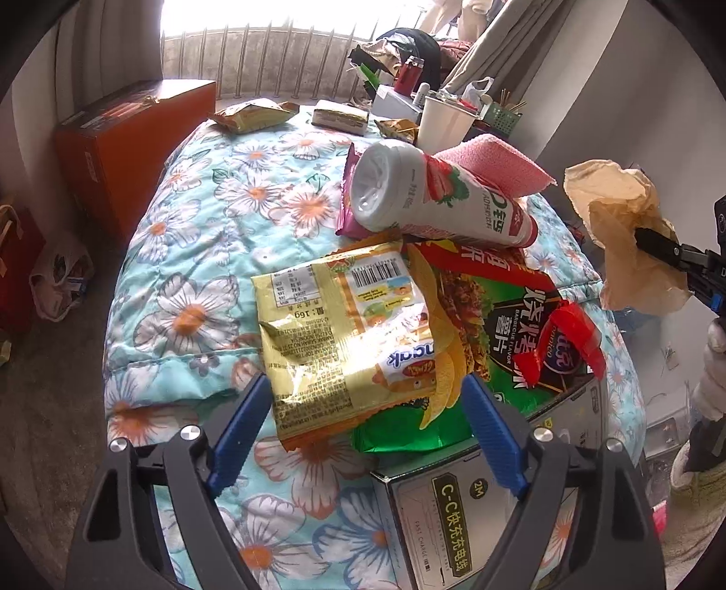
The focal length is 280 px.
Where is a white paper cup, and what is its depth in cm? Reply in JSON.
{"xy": [444, 124], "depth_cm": 29.0}
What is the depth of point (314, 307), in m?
0.143
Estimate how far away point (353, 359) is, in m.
0.126
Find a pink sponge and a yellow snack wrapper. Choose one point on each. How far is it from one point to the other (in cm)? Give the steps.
Pink sponge: at (502, 166), depth ≈ 18.6 cm
Yellow snack wrapper: at (344, 320), depth ≈ 14.0 cm
Difference in the image plane ≈ 17.2 cm
Depth difference = 18.6 − 14.0 = 4.6 cm
Total distance = √(difference in the image plane² + depth difference²) = √(17.2² + 4.6²) = 17.8 cm
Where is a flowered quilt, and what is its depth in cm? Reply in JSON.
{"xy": [238, 208], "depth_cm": 19.5}
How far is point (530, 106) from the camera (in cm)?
94.7
